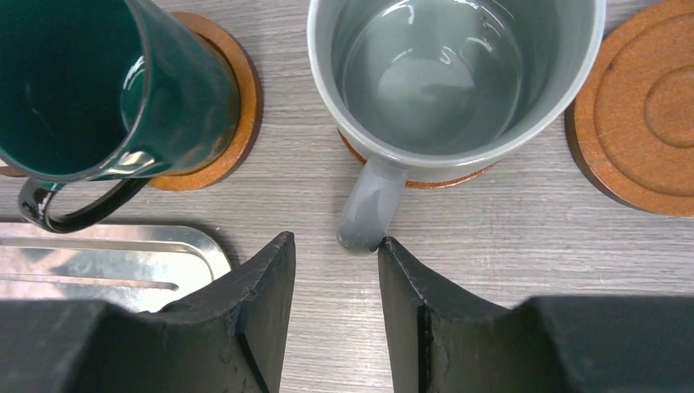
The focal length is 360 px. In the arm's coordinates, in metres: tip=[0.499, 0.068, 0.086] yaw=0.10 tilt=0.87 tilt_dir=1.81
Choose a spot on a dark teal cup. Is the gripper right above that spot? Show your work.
Dark teal cup: pixel (119, 89)
Spot straight below the gripper: (355, 228)
Error right in the picture: about -0.140 m
Error up in the picture: about 0.083 m
Picture right, in the arm's axes = (cos(yaw), sin(yaw)) = (cos(0.10), sin(0.10)) = (0.995, 0.100)
Picture up, in the arm's axes = (-sin(yaw), cos(yaw)) = (-0.100, 0.995)
Move = error right * picture right + error up * picture up = -0.140 * (0.995, 0.100) + 0.083 * (-0.100, 0.995) = (-0.148, 0.069) m
Goal = tip + move = (0.499, 0.068) + (-0.148, 0.069) = (0.351, 0.137) m
Distance to move = sqrt((-0.148)^2 + 0.069^2) = 0.163 m
Lined up (within 0.02 m)? 0.163 >= 0.02, so no
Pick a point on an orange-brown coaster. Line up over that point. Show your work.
Orange-brown coaster: pixel (629, 116)
Spot straight below the gripper: (355, 228)
Error right in the picture: about 0.143 m
Error up in the picture: about 0.061 m
Picture right, in the arm's axes = (cos(yaw), sin(yaw)) = (cos(0.10), sin(0.10)) = (0.995, 0.100)
Picture up, in the arm's axes = (-sin(yaw), cos(yaw)) = (-0.100, 0.995)
Move = error right * picture right + error up * picture up = 0.143 * (0.995, 0.100) + 0.061 * (-0.100, 0.995) = (0.136, 0.075) m
Goal = tip + move = (0.499, 0.068) + (0.136, 0.075) = (0.635, 0.143) m
Distance to move = sqrt(0.136^2 + 0.075^2) = 0.155 m
Lined up already (within 0.02 m)? 0.155 >= 0.02, so no
